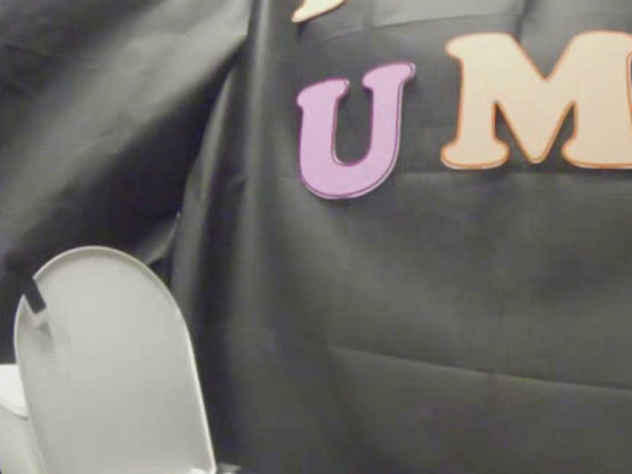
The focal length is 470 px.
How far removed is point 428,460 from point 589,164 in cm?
60.6

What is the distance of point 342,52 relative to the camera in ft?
3.123

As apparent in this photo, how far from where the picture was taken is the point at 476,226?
69.5cm

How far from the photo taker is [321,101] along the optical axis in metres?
0.937

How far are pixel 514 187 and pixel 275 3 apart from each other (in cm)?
97.0

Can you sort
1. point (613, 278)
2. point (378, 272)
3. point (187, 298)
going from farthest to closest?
point (187, 298)
point (378, 272)
point (613, 278)

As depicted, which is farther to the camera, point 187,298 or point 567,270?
point 187,298

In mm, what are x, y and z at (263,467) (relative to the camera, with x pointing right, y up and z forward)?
(-157, -550, 901)

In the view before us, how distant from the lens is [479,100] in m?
0.727

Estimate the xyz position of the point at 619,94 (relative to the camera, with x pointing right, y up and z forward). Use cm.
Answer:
(44.6, 27.9, 58.9)

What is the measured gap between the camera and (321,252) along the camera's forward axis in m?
0.856

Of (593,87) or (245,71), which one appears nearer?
(593,87)

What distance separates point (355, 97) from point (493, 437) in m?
0.750

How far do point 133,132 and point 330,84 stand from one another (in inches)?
19.57

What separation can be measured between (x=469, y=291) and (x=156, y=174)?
2.660 feet

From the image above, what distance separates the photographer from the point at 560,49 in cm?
66.0

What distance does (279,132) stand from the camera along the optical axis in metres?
1.001

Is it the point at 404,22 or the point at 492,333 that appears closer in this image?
the point at 492,333

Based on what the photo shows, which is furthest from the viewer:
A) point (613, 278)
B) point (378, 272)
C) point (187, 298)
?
point (187, 298)

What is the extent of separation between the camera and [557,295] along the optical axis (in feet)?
1.971

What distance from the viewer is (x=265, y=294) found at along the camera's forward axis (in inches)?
37.01

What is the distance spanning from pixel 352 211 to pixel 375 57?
1.223ft

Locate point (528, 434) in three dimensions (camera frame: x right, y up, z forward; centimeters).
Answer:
(29.8, -34.0, 58.2)
